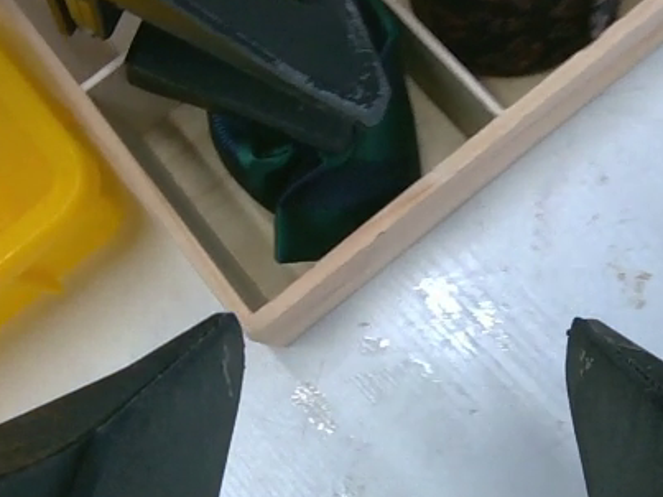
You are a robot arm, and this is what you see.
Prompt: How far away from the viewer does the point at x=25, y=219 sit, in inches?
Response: ~10.0in

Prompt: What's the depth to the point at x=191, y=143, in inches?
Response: ~12.3in

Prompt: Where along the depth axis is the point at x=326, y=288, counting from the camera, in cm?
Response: ~25.6cm

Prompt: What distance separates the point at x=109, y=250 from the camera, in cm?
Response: ~31.3cm

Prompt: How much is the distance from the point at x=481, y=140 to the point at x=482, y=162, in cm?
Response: ~1.3cm

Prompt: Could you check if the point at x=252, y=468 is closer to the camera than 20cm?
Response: no

